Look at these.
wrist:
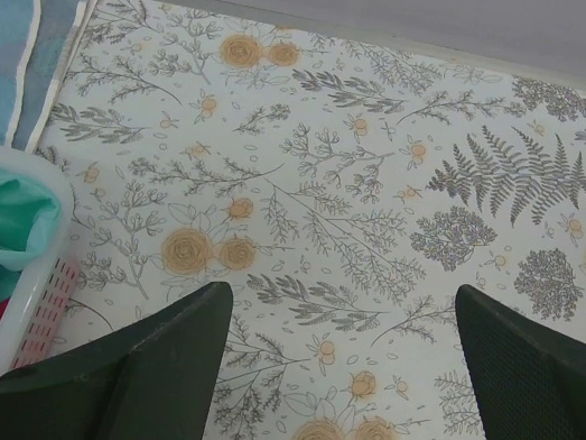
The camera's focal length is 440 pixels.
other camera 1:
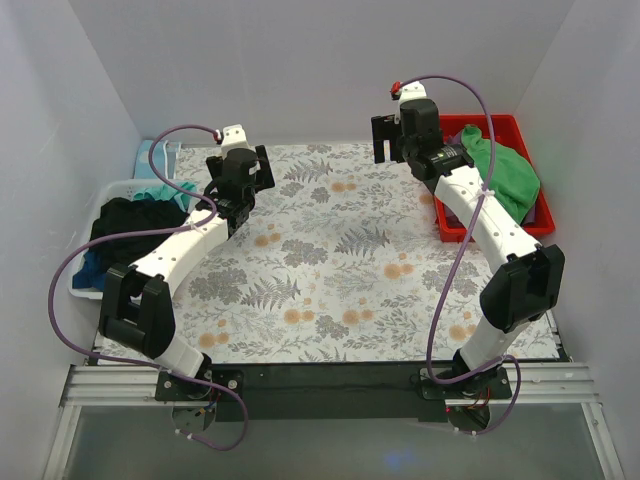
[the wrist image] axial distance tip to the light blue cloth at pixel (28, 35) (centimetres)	30.3
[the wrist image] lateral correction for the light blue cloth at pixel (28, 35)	left
